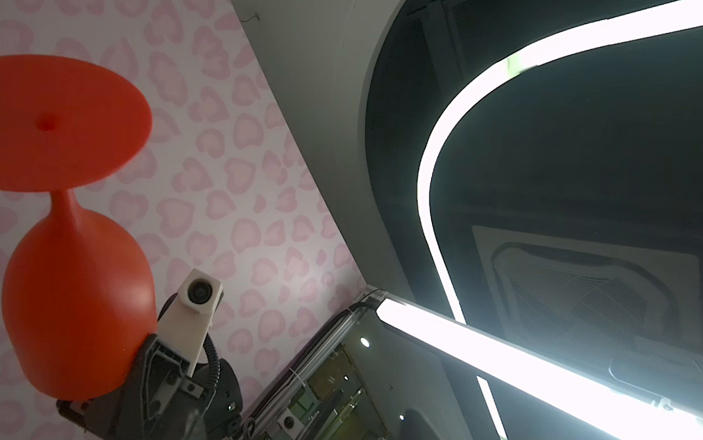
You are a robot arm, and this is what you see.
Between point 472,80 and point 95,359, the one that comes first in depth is point 95,359.
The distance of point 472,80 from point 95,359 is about 1.78 meters.
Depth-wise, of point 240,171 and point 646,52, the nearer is point 240,171.
